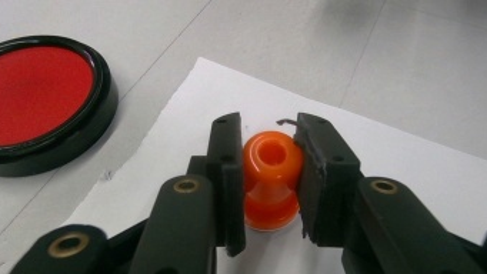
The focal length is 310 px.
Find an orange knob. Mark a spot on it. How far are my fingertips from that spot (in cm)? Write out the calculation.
Where the fingertips would meet: at (260, 157), depth: about 10.8 cm
Orange knob: at (273, 159), depth: about 10.0 cm
Forward = object depth - fingertip depth = 10.0 - 10.8 = -0.8 cm
Right of the fingertips: about 0.4 cm
Down from the fingertips: about 0.1 cm
Total distance = sqrt(forward^2 + right^2 + down^2) = sqrt((-0.8)^2 + 0.4^2 + 0.1^2) = 0.9 cm
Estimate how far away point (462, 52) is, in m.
0.161
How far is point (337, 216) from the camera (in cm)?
8.1
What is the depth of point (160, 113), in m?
0.138
